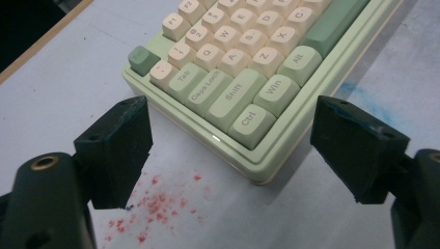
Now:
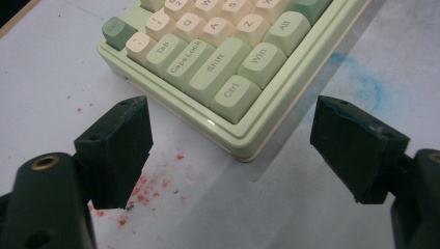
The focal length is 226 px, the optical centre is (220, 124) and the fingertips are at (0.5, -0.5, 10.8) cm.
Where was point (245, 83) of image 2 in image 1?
[261, 112]
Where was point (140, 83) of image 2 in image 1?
[162, 107]
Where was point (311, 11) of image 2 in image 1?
[322, 46]
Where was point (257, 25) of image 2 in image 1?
[272, 57]
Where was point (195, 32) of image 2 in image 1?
[214, 62]
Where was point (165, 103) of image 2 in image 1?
[184, 126]
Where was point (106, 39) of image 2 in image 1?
[131, 65]
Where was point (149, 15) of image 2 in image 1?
[172, 44]
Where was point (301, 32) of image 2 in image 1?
[313, 65]
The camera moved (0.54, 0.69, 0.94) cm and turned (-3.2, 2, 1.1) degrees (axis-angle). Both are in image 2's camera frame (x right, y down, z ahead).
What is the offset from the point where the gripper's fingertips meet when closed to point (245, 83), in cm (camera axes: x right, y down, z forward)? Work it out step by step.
In image 1: (261, 112)
Lens distortion: small
Without the rotation = (261, 112) rotated by (3.2, -2, -1.1) degrees = (253, 99)
Shift in y = 99 - 83 = 16 px
Pixels from centre = 99 - 124 = -25 px
Depth = (focal length * move down - pixels from centre * move ahead) / shift = (226 * 0.69 - (-25) * 0.94) / 16 = (155.94 - (-23.5)) / 16 = 179.44 / 16 = 11.2 cm
Right of the camera = (x - centre x) * depth / focal length = (245 - 220) * 11.2 / 226 = 1.2 cm
Down from the camera = (y - centre y) * depth / focal length = (83 - 124) * 11.2 / 226 = -2.0 cm
From the fingertips = (right, down, depth) - fingertips = (1.2, -2.0, 11.2) - (0.5, -0.5, 10.8) = (0.7, -1.5, 0.4) cm
Between the fingers? maybe
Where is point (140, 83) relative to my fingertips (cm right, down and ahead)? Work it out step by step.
In image 1: (162, 107)
Lens distortion: small
Without the rotation = (162, 107) rotated by (3.2, -2, -1.1) degrees = (153, 95)
Shift in x = 153 - 140 = 13 px
Pixels from centre = 153 - 220 = -67 px
Depth = (focal length * move right - pixels from centre * move ahead) / shift = (226 * 0.54 - (-67) * 0.94) / 13 = (122.04 - (-62.98)) / 13 = 185.02 / 13 = 14.2 cm
Right of the camera = (x - centre x) * depth / focal length = (140 - 220) * 14.2 / 226 = -5.0 cm
Down from the camera = (y - centre y) * depth / focal length = (83 - 124) * 14.2 / 226 = -2.6 cm
From the fingertips = (right, down, depth) - fingertips = (-5.0, -2.6, 14.2) - (0.5, -0.5, 10.8) = (-5.5, -2.1, 3.4) cm
Between the fingers? no
